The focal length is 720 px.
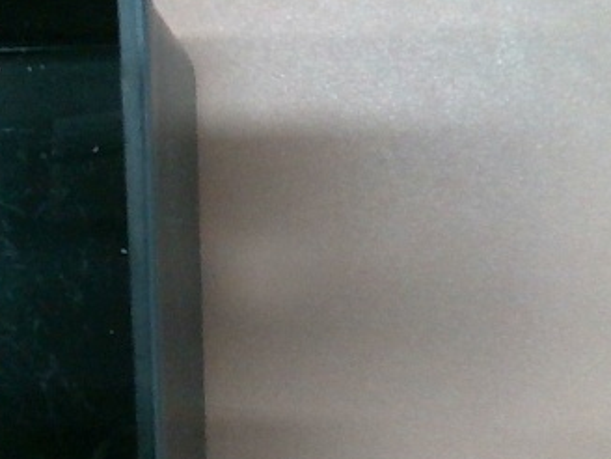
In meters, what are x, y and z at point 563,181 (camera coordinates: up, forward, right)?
(0.012, 0.207, 0.069)

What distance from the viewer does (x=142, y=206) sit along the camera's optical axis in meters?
0.11

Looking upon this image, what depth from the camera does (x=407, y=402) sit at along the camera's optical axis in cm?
21.6

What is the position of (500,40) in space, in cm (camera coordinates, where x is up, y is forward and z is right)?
(4.8, 20.1, 5.0)

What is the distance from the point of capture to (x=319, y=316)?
0.696ft

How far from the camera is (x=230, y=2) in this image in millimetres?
199

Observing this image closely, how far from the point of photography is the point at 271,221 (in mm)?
208

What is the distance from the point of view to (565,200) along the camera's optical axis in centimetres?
20.7

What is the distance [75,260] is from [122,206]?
22 mm

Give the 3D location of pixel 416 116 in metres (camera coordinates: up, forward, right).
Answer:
(0.030, 0.204, 0.029)

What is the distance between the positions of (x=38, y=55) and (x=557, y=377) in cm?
17.4

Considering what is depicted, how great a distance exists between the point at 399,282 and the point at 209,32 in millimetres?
87

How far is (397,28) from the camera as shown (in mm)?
200

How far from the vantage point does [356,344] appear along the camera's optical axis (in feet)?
0.70

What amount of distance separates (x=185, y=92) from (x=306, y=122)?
4.5cm

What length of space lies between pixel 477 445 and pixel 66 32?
0.17 m

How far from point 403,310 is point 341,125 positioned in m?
0.06

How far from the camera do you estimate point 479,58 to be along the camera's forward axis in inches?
7.94
